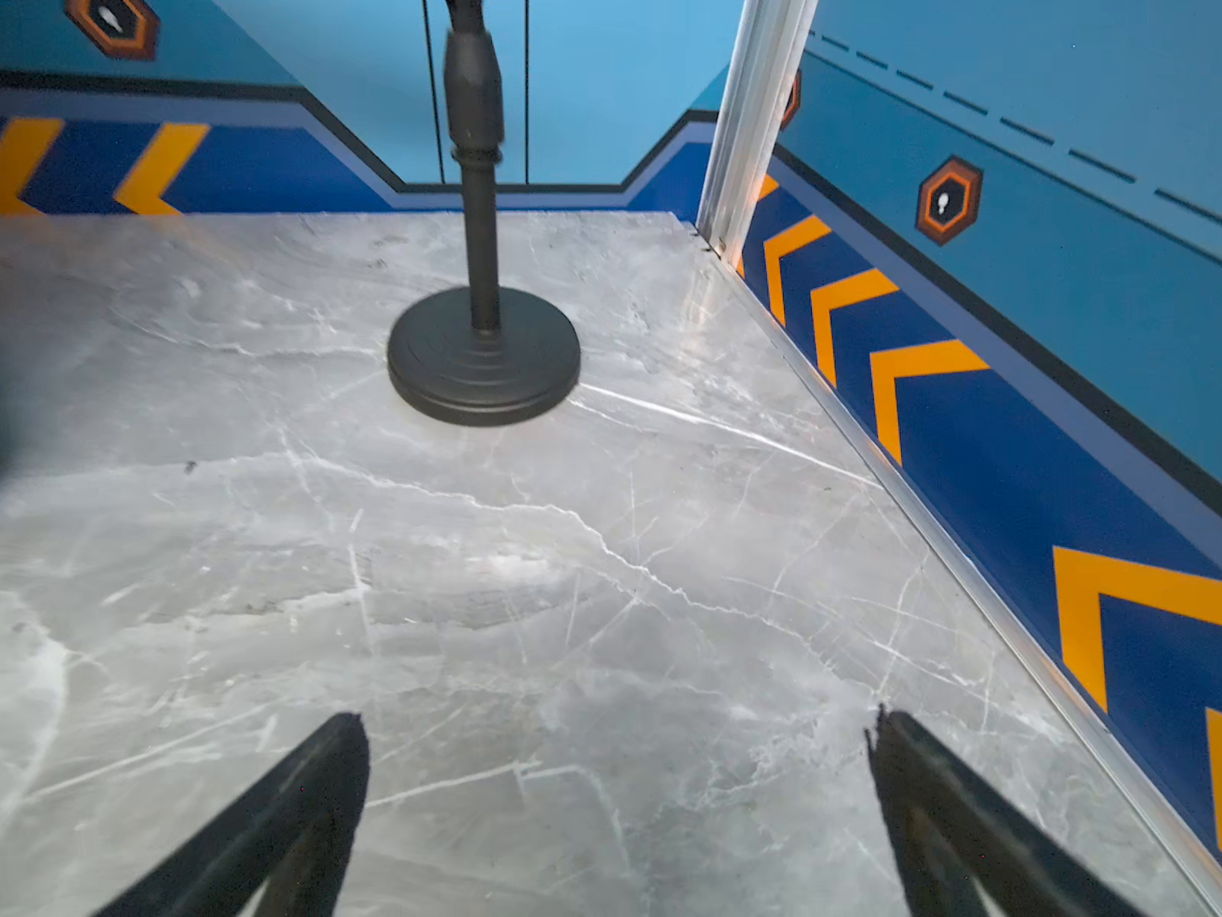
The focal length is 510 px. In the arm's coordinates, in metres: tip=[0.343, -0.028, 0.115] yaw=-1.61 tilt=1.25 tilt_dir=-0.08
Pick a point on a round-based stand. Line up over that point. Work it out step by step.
Round-based stand: at (470, 377)
Going straight down, the gripper lands at: (577, 846)
Gap right in the picture ≈ -0.069 m
Gap up in the picture ≈ 0.193 m
Picture right, in the arm's axes = (cos(yaw), sin(yaw)) = (cos(-1.61), sin(-1.61)) = (-0.039, -0.999)
Picture up, in the arm's axes = (-sin(yaw), cos(yaw)) = (0.999, -0.039)
Move = gap right × picture right + gap up × picture up = -0.069 × (-0.039, -0.999) + 0.193 × (0.999, -0.039) = (0.195, 0.061) m
Goal = tip + move = (0.343, -0.028) + (0.195, 0.061) = (0.538, 0.033) m
Length of the move = √(0.195² + 0.061²) = 0.204 m
Lined up already (within 0.02 m)? 0.204 ≥ 0.02, so no
